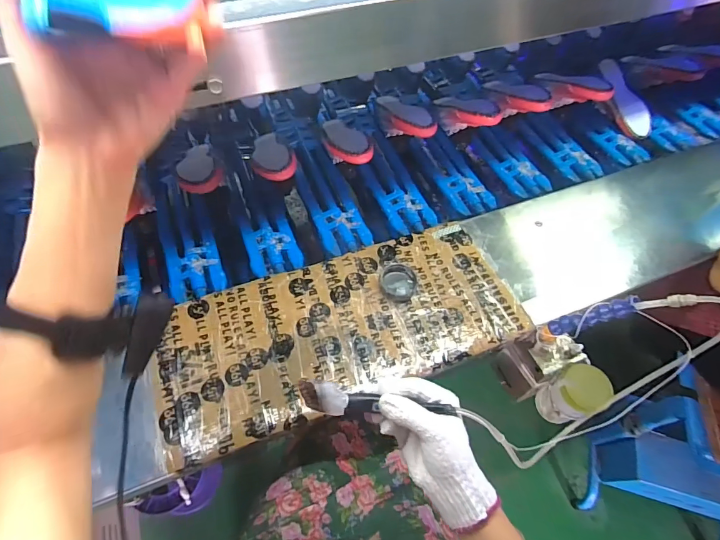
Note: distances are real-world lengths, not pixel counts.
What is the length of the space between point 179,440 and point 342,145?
0.54 meters

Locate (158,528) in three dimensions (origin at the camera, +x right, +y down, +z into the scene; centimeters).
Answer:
(-51.1, 65.6, 100.2)

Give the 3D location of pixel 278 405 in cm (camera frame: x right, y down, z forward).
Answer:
(-11.5, 19.0, 55.6)

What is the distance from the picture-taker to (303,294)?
2.124 feet

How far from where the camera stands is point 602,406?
0.61 metres

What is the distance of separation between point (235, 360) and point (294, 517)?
23.4cm

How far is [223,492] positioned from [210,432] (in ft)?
2.34

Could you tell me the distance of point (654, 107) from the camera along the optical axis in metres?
0.99

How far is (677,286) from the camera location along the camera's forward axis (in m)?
0.86

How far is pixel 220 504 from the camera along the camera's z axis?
108.6 centimetres

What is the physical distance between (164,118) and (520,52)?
106.1cm

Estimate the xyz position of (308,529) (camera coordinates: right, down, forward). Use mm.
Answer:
(-72, 364, 555)

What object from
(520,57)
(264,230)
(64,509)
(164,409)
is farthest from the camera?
(520,57)

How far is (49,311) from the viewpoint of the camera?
28.0 centimetres

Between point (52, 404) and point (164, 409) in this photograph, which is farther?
point (164, 409)

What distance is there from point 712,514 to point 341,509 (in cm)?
99.5

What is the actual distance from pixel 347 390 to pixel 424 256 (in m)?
0.27

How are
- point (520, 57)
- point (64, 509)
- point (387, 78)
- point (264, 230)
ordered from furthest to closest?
point (520, 57)
point (387, 78)
point (264, 230)
point (64, 509)

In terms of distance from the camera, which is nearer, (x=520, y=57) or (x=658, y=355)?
(x=658, y=355)

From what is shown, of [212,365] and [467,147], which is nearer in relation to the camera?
[212,365]

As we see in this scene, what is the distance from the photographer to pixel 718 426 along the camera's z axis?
796mm

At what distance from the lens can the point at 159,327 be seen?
0.35m

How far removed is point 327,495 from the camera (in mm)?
599
